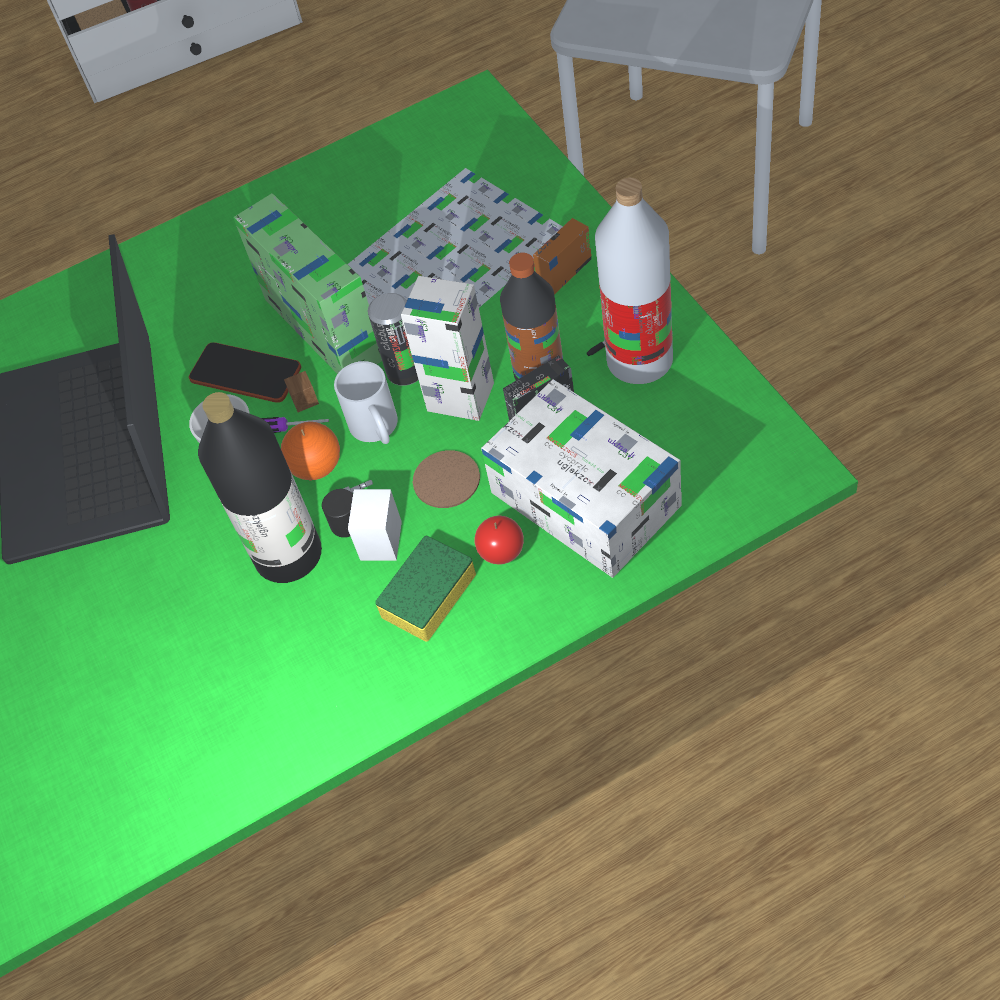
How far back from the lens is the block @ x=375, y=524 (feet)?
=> 5.6
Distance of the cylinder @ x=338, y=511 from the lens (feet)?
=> 5.7
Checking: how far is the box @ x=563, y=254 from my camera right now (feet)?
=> 6.3
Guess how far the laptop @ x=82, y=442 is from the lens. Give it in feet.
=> 6.2
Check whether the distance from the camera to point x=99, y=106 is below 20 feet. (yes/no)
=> yes
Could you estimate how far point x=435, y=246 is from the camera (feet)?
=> 6.7
